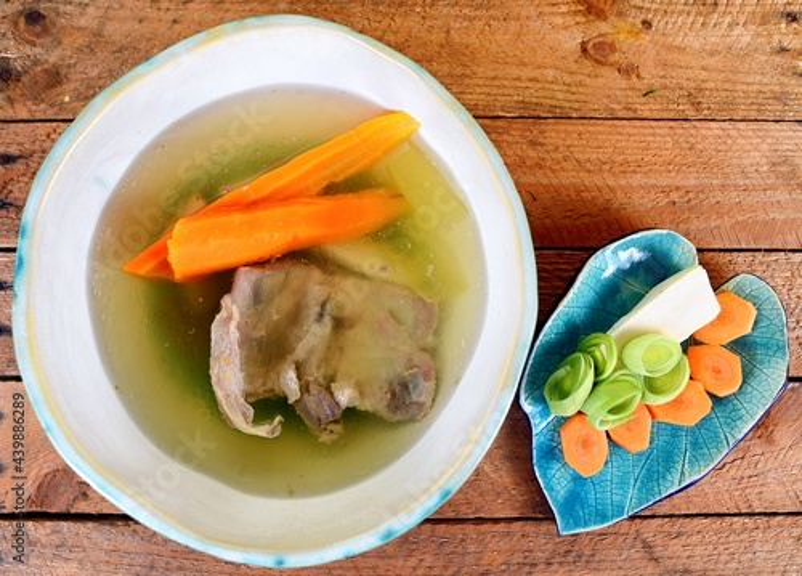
the carrot stick in soup seen at (297, 177) depth (from camera) (millimetres) ... 572
the point at (247, 44)-the blue leaf-shaped plate seen at (668, 442) closer to camera ... point at (247, 44)
the sliced carrot round seen at (583, 445) z-depth (millimetres) ... 586
